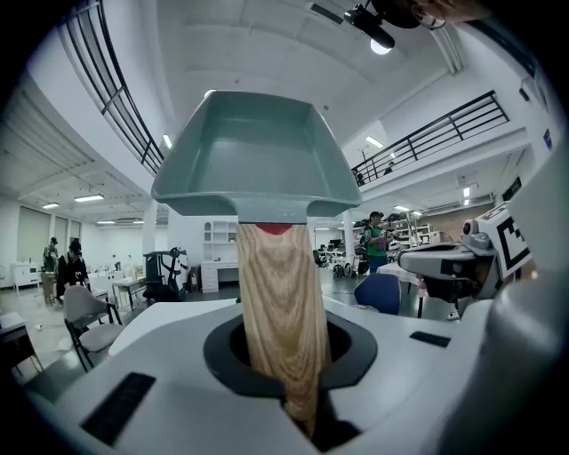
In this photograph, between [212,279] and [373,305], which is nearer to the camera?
[373,305]

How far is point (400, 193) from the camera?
3.012 metres

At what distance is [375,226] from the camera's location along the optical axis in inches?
88.22

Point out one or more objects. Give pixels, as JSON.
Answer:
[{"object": "handle", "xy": [279, 302]}, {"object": "pan", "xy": [252, 156]}]

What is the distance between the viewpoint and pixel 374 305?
90.8 cm

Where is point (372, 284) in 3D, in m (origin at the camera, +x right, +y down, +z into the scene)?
(0.788, 0.502, 1.001)

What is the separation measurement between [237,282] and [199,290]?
117.9cm

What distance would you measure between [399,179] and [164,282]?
19.255ft

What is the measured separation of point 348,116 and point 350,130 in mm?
645

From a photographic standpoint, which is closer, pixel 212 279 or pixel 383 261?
pixel 383 261

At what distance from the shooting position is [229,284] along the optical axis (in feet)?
11.845

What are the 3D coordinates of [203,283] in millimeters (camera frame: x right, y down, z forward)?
(-1977, 1354, 2869)

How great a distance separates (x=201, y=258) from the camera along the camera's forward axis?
3.336 m

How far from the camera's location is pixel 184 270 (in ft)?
9.129

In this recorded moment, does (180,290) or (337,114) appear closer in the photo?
(180,290)

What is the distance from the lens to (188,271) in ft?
9.874

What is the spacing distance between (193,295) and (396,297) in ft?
11.910

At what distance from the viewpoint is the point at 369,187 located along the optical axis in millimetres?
3442
